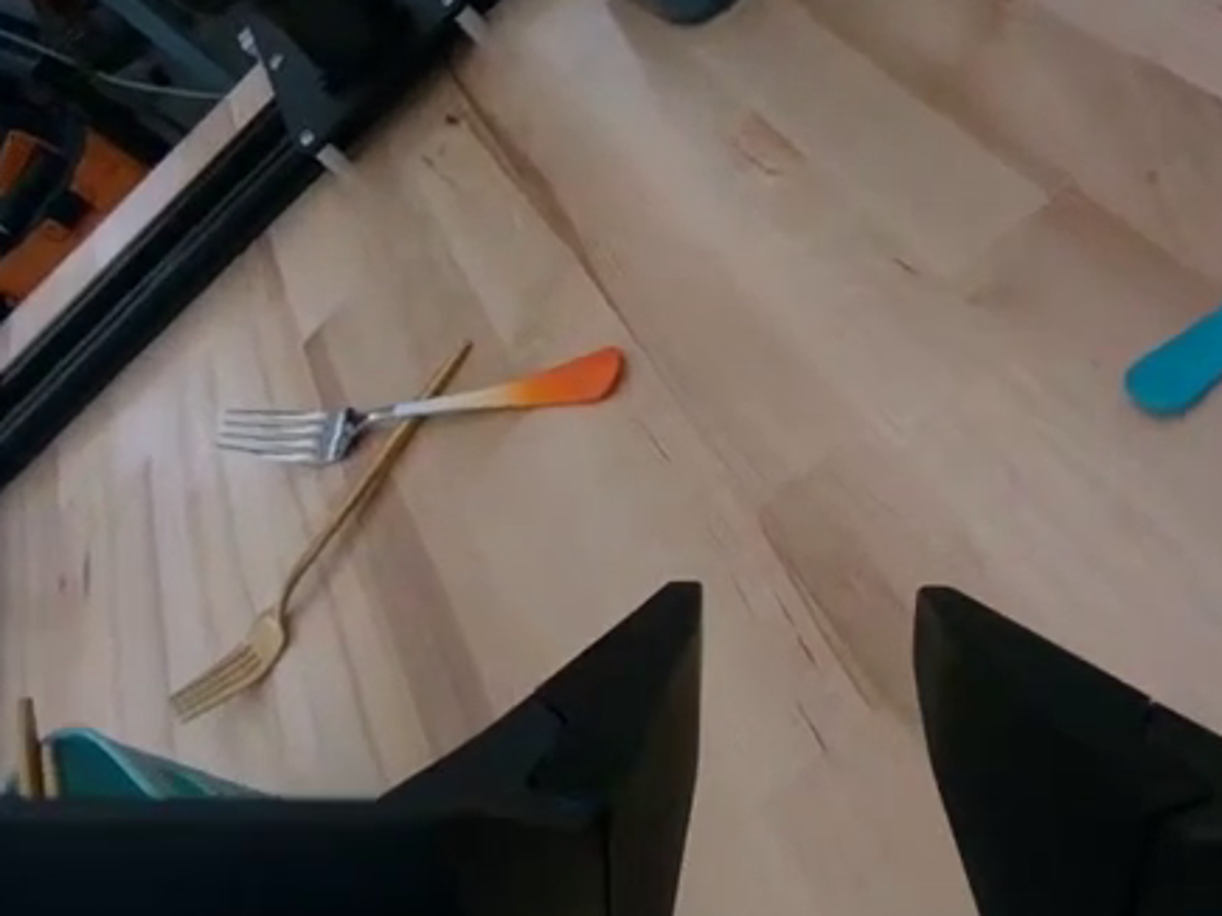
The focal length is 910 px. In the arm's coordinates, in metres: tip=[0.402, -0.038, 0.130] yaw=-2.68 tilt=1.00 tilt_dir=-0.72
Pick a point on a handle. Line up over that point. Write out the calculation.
Handle: pixel (1175, 375)
Where the gripper would land: (1081, 822)
Offset right in the image ≈ 0.046 m
Offset up in the image ≈ 0.106 m
Image right, in the arm's axes = (cos(yaw), sin(yaw)) = (cos(-2.68), sin(-2.68)) = (-0.895, -0.445)
Image up, in the arm's axes = (-sin(yaw), cos(yaw)) = (0.445, -0.895)
Move = offset right * image right + offset up * image up = 0.046 * (-0.895, -0.445) + 0.106 * (0.445, -0.895) = (0.006, -0.115) m
Goal = tip + move = (0.402, -0.038) + (0.006, -0.115) = (0.408, -0.153) m
Distance to move = sqrt(0.006^2 + (-0.115)^2) = 0.115 m
Lined up already (within 0.02 m)? 0.115 >= 0.02, so no
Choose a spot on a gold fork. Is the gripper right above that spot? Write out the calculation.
Gold fork: pixel (240, 670)
Where the gripper would land: (1081, 822)
Offset right in the image ≈ -0.312 m
Offset up in the image ≈ 0.083 m
Image right, in the arm's axes = (cos(yaw), sin(yaw)) = (cos(-2.68), sin(-2.68)) = (-0.895, -0.445)
Image up, in the arm's axes = (-sin(yaw), cos(yaw)) = (0.445, -0.895)
Move = offset right * image right + offset up * image up = -0.312 * (-0.895, -0.445) + 0.083 * (0.445, -0.895) = (0.316, 0.065) m
Goal = tip + move = (0.402, -0.038) + (0.316, 0.065) = (0.718, 0.027) m
Distance to move = sqrt(0.316^2 + 0.065^2) = 0.323 m
Lined up (within 0.02 m)? 0.323 >= 0.02, so no
